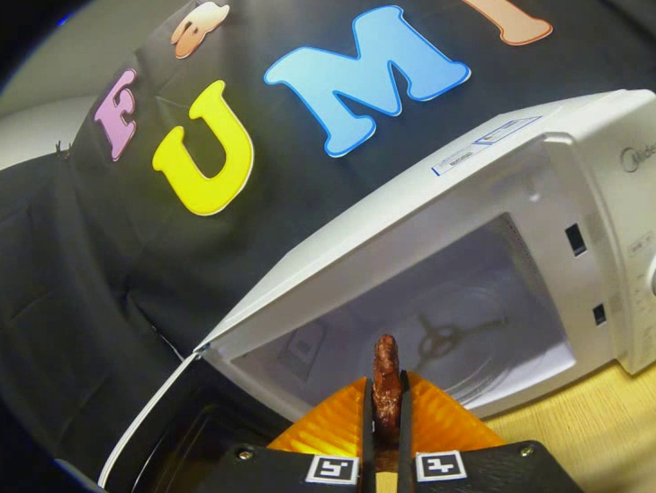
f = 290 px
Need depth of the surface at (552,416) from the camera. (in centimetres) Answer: 15.2cm.
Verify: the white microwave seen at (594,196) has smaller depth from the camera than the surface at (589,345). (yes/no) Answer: Yes.
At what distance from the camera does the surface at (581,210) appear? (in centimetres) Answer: 10.0cm.
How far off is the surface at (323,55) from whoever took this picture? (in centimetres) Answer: 49.1cm.
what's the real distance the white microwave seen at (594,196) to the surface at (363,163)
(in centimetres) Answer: 49.1cm.
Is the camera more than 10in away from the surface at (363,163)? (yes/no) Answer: Yes.
